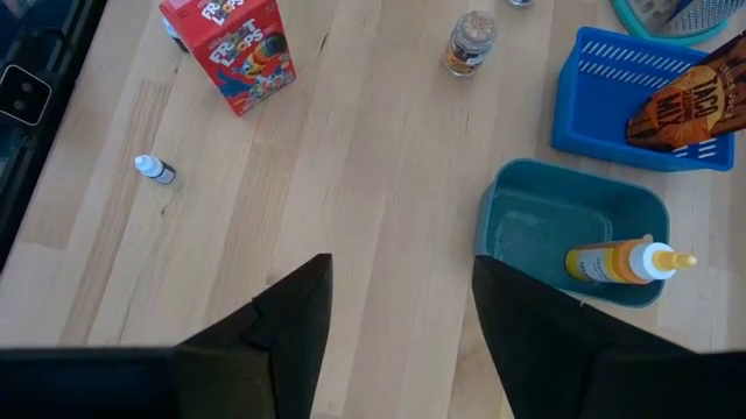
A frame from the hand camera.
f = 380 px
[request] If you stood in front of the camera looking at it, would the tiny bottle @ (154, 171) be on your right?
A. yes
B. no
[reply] A
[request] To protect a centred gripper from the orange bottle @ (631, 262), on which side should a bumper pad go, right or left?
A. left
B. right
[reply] B
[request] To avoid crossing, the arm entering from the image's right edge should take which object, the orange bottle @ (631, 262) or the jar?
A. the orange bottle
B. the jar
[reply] A
